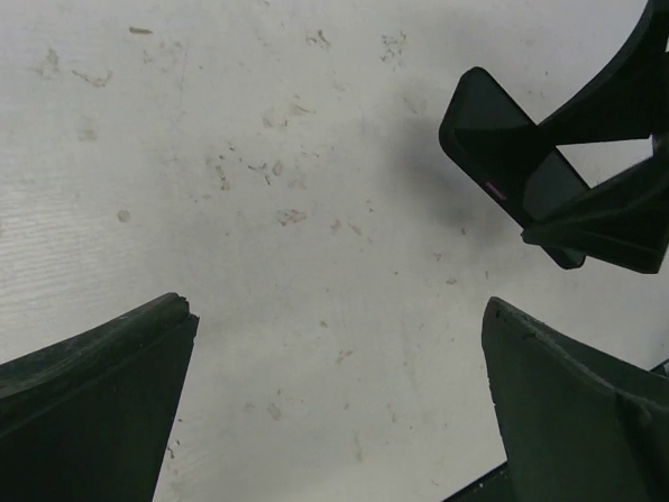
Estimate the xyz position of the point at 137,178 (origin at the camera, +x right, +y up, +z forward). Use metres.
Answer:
(-0.110, 0.041, 0.274)

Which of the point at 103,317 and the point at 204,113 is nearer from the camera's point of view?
the point at 103,317

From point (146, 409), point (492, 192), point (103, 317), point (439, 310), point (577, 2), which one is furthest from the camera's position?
point (577, 2)

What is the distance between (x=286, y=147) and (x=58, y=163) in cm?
13.3

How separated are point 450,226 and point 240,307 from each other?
0.188 metres

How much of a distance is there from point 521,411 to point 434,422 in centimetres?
27.0

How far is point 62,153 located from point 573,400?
0.264 metres

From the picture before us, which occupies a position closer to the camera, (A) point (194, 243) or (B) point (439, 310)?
(A) point (194, 243)

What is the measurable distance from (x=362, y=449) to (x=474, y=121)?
0.228 m

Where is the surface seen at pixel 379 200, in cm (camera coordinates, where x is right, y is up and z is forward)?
(3.4, 3.7, 35.9)

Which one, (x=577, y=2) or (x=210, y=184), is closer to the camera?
(x=210, y=184)

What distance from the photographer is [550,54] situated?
0.498 meters

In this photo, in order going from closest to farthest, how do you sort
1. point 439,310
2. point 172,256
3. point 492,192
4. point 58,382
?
1. point 58,382
2. point 172,256
3. point 492,192
4. point 439,310

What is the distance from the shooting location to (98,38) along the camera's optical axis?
271mm

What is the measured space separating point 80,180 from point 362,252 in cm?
18.0

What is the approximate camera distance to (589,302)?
48.1 cm

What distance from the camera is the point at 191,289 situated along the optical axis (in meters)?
0.283

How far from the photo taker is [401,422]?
0.346 metres

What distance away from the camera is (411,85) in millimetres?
389

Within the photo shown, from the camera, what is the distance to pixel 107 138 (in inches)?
10.56

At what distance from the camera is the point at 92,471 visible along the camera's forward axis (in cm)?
9.5

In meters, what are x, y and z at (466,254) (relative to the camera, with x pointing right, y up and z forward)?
(0.110, -0.003, 0.399)

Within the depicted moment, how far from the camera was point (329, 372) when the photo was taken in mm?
322
